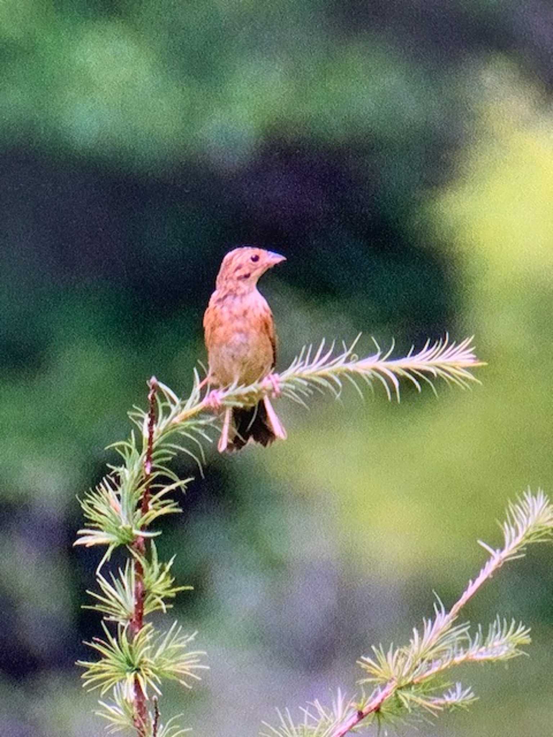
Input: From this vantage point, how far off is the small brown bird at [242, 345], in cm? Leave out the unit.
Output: 100.7
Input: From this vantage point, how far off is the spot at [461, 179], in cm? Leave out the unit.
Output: 109.3
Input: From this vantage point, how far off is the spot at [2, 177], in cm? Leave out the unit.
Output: 107.0
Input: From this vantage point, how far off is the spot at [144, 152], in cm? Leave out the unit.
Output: 108.4
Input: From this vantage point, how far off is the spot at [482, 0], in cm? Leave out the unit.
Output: 108.8
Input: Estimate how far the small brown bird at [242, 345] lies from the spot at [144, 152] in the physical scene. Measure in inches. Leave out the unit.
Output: 7.2
